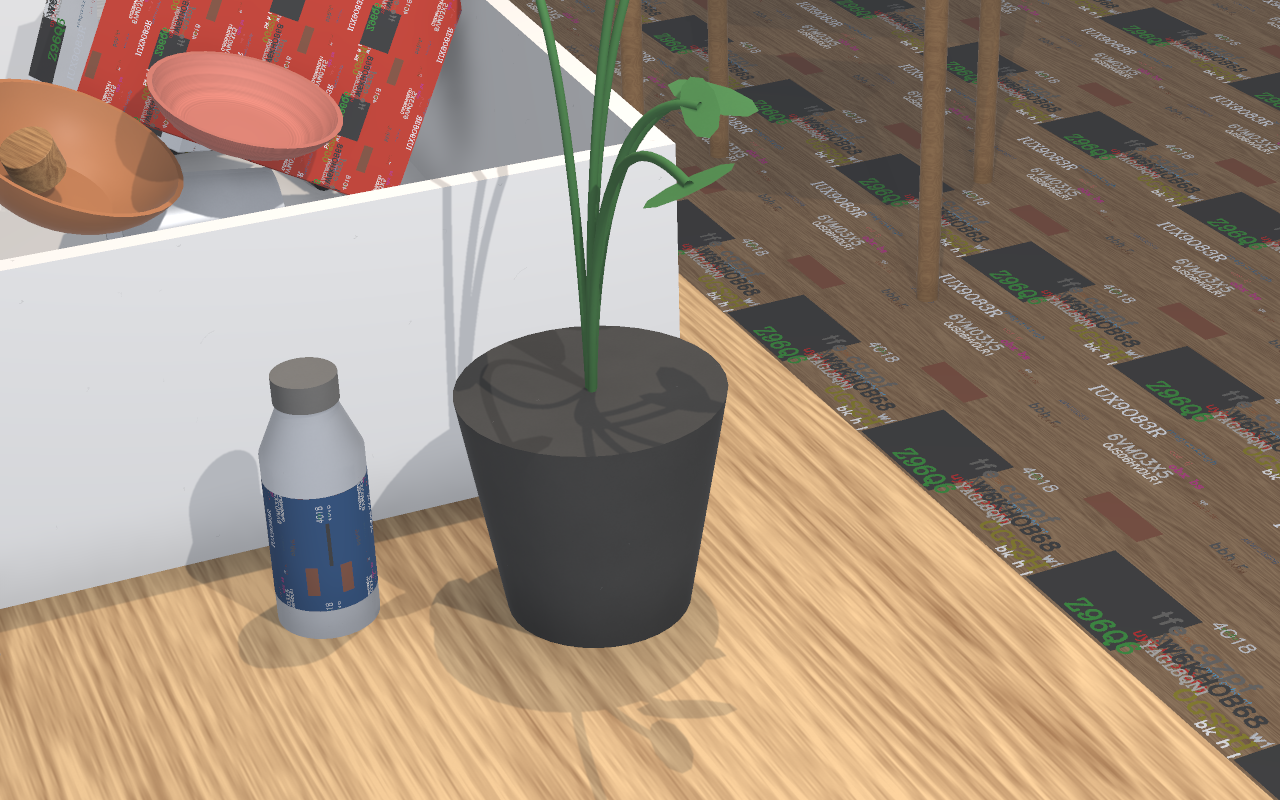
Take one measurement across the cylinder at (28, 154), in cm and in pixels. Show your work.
Actual size ~ 3.7 cm
Endpoints: (15, 131), (49, 189)
Size in the image = sqrt((49 - 15)**2 + (189 - 131)**2) = 67 px
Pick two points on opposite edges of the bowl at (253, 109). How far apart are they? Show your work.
Actual size ~ 10.9 cm
Endpoints: (147, 83), (339, 131)
Size in the image = sqrt((339 - 147)**2 + (131 - 83)**2) = 198 px
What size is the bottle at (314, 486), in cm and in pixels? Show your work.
Actual size ~ 13.1 cm
Endpoints: (301, 357), (330, 637)
Size in the image = sqrt((330 - 301)**2 + (637 - 357)**2) = 281 px
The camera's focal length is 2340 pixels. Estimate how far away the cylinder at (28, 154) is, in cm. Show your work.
Distance from the camera = focal length * actual size / size in the image = 2340 * 3.7 / 67 = 129.2 cm
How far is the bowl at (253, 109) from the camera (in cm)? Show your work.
Distance from the camera = focal length * actual size / size in the image = 2340 * 10.9 / 198 = 128.8 cm
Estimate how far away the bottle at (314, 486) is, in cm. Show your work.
Distance from the camera = focal length * actual size / size in the image = 2340 * 13.1 / 281 = 109.1 cm
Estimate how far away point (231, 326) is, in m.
1.081
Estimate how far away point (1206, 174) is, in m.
3.236
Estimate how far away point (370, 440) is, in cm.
113.7
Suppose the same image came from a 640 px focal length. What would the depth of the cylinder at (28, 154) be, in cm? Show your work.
Distance from the camera = focal length * actual size / size in the image = 640 * 3.7 / 67 = 35.3 cm
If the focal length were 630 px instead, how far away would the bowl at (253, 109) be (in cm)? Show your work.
Distance from the camera = focal length * actual size / size in the image = 630 * 10.9 / 198 = 34.7 cm
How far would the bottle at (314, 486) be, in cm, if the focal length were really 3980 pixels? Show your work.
Distance from the camera = focal length * actual size / size in the image = 3980 * 13.1 / 281 = 185.5 cm
